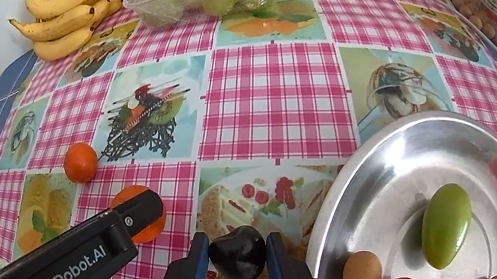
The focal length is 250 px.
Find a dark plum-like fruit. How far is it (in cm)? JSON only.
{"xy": [238, 254], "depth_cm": 11.2}
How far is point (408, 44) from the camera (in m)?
0.19
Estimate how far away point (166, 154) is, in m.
0.20
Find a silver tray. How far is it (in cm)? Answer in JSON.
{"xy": [377, 157], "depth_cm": 14.0}
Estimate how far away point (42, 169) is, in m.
0.23
